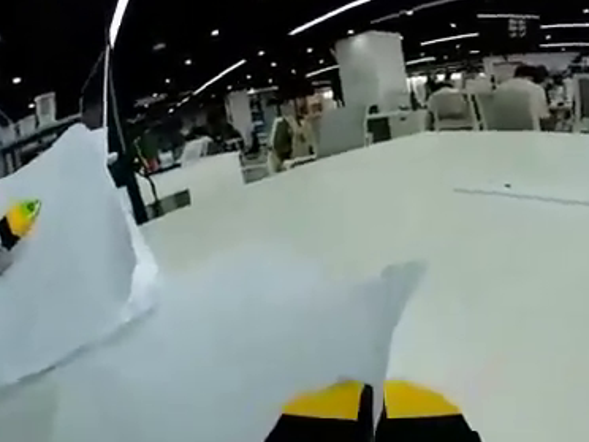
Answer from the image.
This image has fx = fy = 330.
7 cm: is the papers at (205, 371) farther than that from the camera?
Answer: Yes.
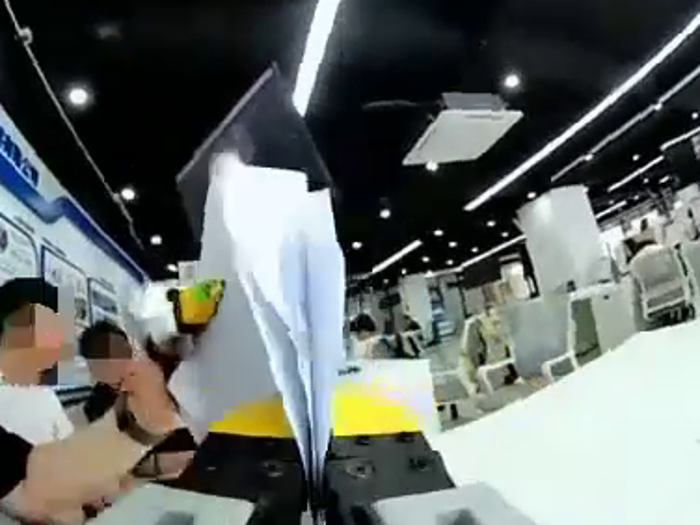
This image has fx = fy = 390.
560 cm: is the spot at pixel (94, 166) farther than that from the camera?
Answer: No.
